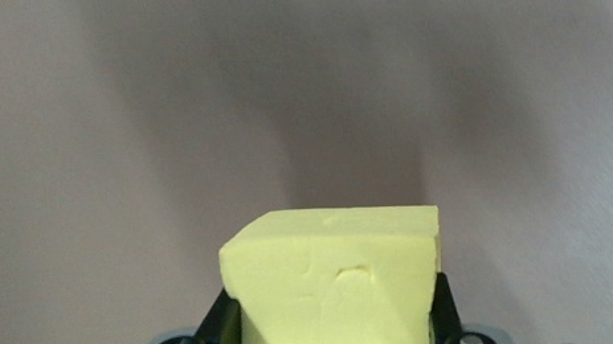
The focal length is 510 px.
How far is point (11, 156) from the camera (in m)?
0.32
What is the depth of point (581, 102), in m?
0.22
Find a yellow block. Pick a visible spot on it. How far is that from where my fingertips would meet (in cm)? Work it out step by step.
Where the fingertips would meet: pixel (338, 294), depth: about 16.4 cm
Yellow block: pixel (332, 285), depth: about 13.2 cm
Ahead = object depth - fingertip depth = 13.2 - 16.4 = -3.2 cm
Right of the fingertips: about 0.1 cm
Down from the fingertips: about -1.4 cm
Total distance = sqrt(ahead^2 + right^2 + down^2) = sqrt((-3.2)^2 + 0.1^2 + (-1.4)^2) = 3.5 cm
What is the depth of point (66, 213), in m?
0.31
